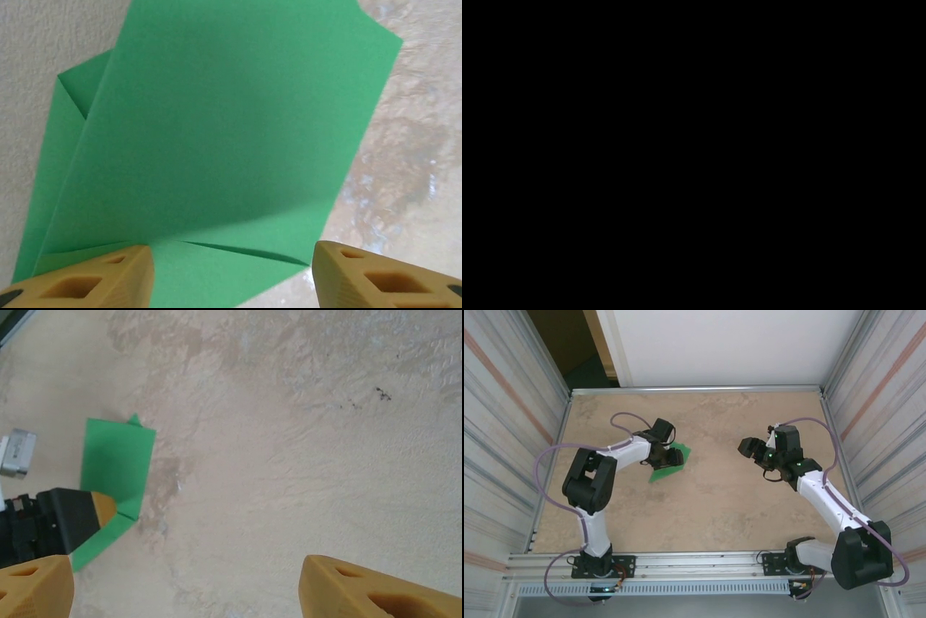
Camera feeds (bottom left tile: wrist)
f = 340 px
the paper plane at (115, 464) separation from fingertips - 312 millimetres.
